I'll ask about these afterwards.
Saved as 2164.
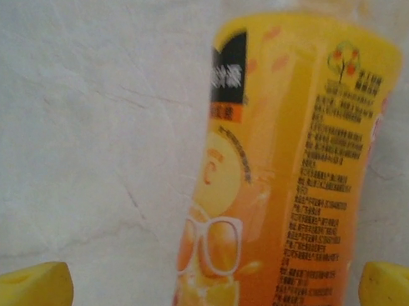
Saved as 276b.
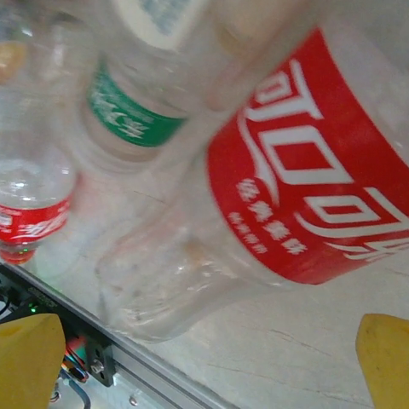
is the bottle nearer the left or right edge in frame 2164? right
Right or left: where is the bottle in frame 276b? right
